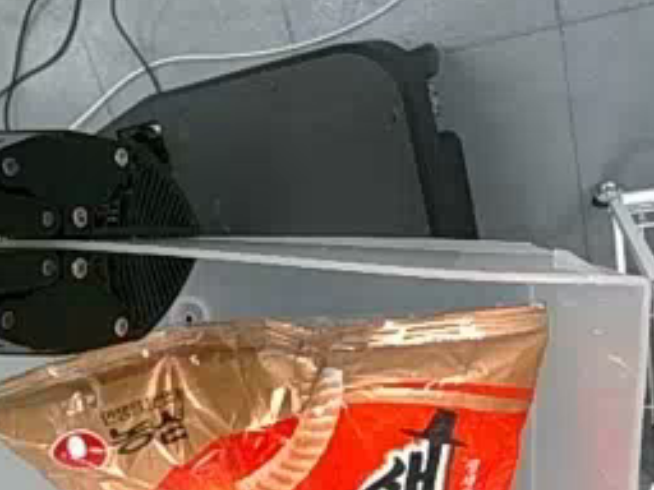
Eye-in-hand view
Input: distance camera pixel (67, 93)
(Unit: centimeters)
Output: approx. 112.2 cm
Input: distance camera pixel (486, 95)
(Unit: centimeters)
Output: approx. 85.2 cm
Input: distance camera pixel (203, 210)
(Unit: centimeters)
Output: approx. 71.6 cm
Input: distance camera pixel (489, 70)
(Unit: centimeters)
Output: approx. 83.8 cm
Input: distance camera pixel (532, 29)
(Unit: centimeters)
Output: approx. 79.7 cm
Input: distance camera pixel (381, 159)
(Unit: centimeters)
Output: approx. 60.9 cm
